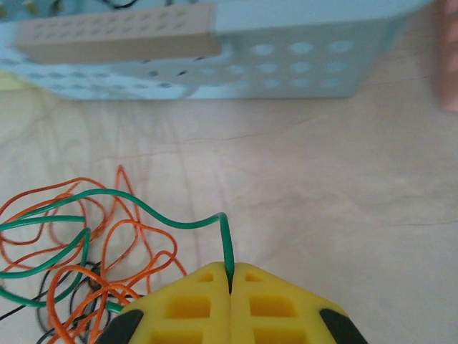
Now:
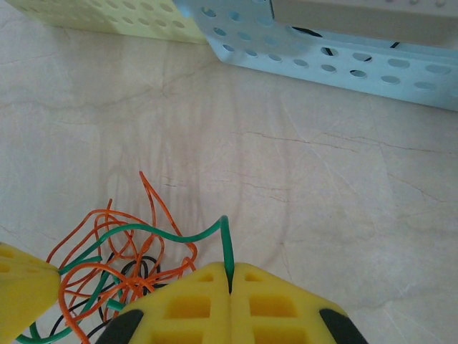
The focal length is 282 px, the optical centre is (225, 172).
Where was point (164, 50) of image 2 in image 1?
[17, 100]
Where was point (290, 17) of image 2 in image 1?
[46, 58]
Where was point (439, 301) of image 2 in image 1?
[278, 263]
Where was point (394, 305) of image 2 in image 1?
hidden
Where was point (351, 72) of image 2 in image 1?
[158, 86]
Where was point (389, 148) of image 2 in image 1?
[217, 142]
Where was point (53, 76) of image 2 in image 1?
out of view
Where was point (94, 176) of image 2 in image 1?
out of view
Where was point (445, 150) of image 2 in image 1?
[258, 132]
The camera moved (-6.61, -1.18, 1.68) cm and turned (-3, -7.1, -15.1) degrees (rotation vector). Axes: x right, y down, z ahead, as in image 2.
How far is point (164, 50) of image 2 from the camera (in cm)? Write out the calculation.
Match in image 1: (17, 100)
Lens distortion: small
With the camera's turn undone = (17, 100) rotated by (3, 7.1, 15.1) degrees = (89, 45)
Disparity in x = 89 − 164 = -75 px
Pixels from centre = 89 − 225 = -136 px
Depth = (focal length × move right − pixels from centre × move ahead) / disparity = (282 × (-6.61) − (-136) × 1.68) / (-75) = (-1864.02 − (-228.48)) / (-75) = -1635.54 / (-75) = 21.8 cm
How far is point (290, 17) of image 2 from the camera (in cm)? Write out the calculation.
Match in image 1: (46, 58)
Lens distortion: small
With the camera's turn undone = (46, 58) rotated by (3, 7.1, 15.1) degrees = (123, 11)
Disparity in x = 123 − 290 = -167 px
Pixels from centre = 123 − 225 = -102 px
Depth = (focal length × move right − pixels from centre × move ahead) / disparity = (282 × (-6.61) − (-102) × 1.68) / (-167) = (-1864.02 − (-171.36)) / (-167) = -1692.66 / (-167) = 10.1 cm
